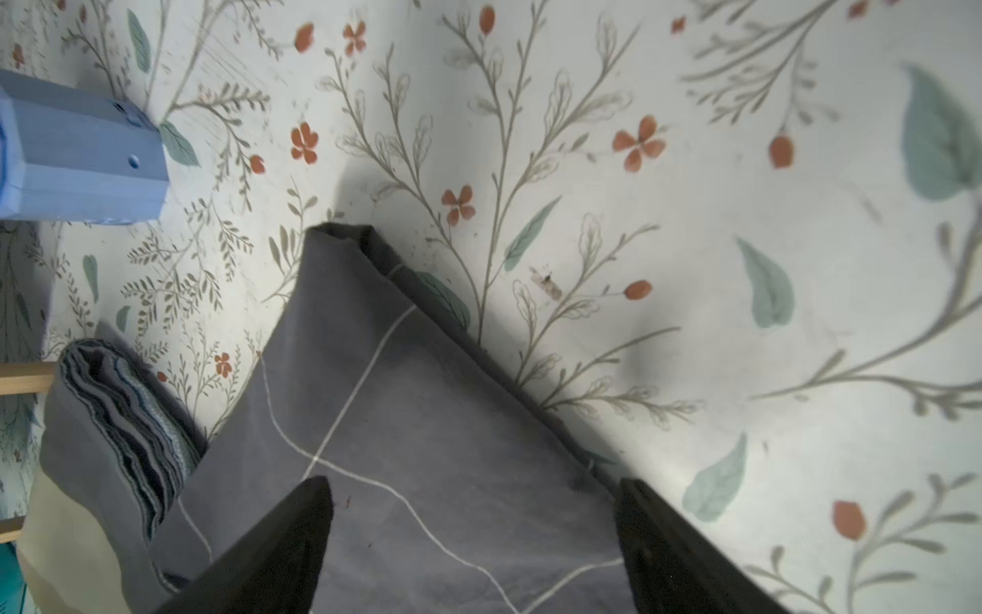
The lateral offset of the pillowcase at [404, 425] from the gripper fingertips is 2.9 centimetres left.
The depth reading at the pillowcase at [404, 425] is 13.0 centimetres.
